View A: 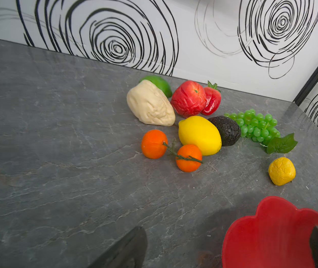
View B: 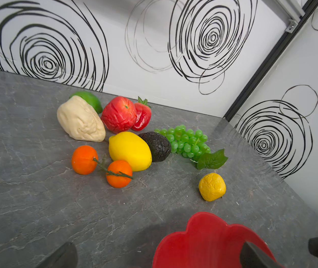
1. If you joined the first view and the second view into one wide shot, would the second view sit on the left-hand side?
no
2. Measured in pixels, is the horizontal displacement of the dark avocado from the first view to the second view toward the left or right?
left
